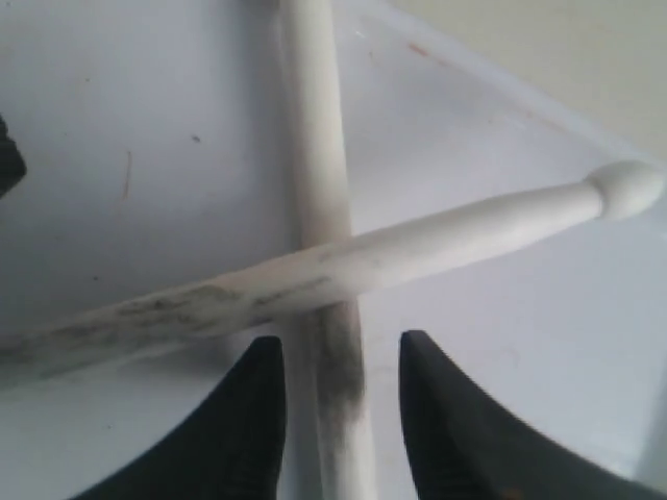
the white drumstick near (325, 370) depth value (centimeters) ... 12.7
